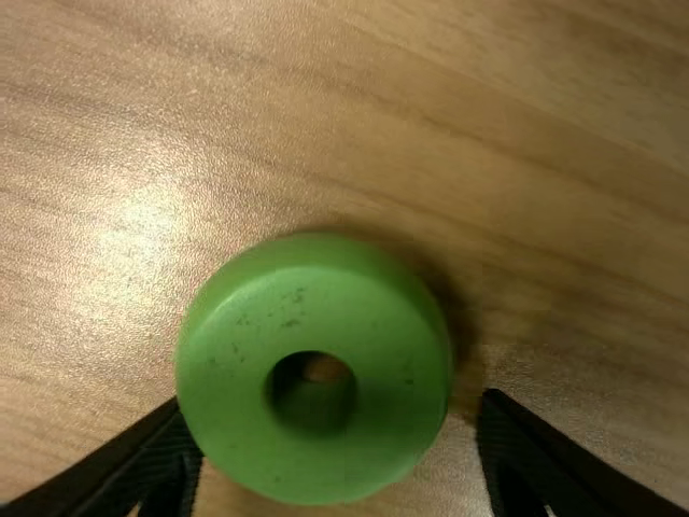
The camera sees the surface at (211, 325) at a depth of 7.0 cm.
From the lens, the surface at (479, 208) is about 8.5 cm away.
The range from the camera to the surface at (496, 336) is 9.1 cm.
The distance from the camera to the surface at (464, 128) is 8.1 cm.
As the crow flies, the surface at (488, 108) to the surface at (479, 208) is 1.9 cm.
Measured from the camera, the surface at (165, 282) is 8.9 cm away.
